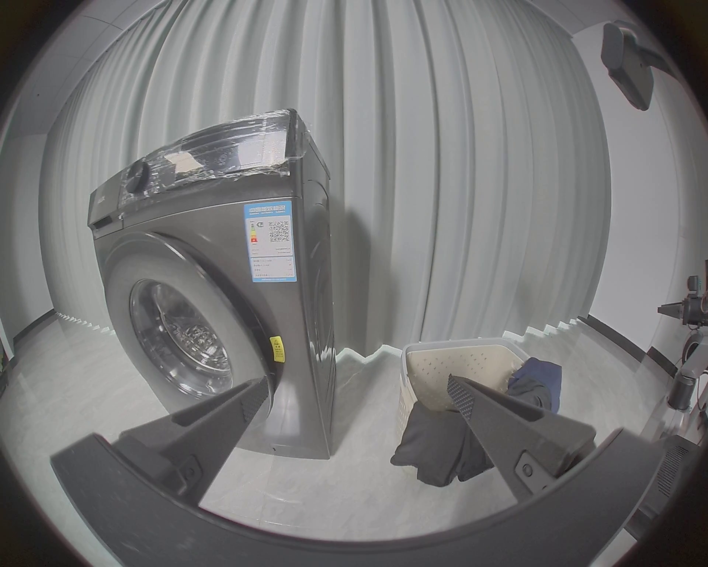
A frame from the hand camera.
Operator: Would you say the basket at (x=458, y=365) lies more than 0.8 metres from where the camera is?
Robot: No
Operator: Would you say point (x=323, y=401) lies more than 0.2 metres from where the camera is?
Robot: Yes
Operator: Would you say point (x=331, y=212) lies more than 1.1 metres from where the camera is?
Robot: No
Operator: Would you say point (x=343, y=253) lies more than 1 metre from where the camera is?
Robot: No
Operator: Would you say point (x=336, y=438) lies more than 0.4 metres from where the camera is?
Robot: Yes
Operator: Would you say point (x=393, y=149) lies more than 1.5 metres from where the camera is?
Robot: No
